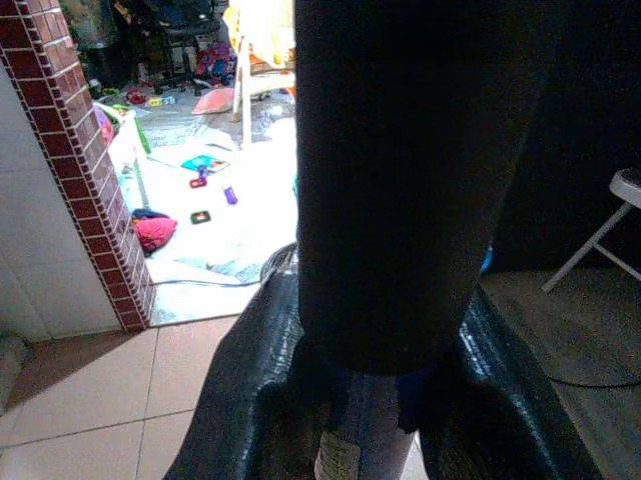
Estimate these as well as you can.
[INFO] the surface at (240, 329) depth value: 7 centimeters
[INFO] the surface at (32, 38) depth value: 73 centimeters
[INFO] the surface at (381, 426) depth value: 7 centimeters
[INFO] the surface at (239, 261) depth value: 141 centimeters
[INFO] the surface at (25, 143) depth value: 83 centimeters
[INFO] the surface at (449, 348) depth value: 6 centimeters
